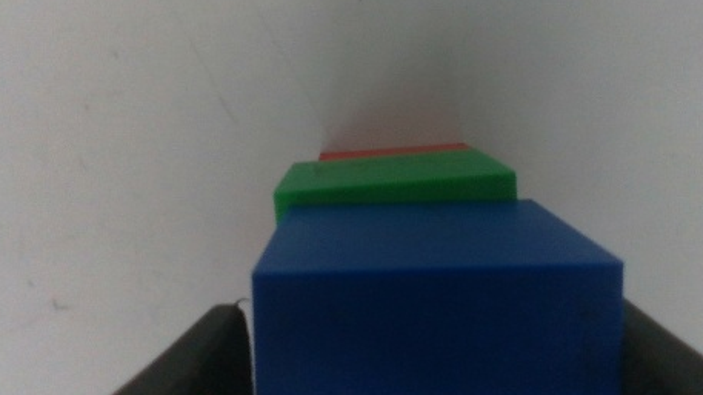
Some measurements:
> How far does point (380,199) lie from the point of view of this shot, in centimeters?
16.1 cm
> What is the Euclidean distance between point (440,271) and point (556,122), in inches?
5.9 in
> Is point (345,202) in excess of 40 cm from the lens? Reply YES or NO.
NO
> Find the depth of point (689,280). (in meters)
0.242 m
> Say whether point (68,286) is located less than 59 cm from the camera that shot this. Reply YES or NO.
YES
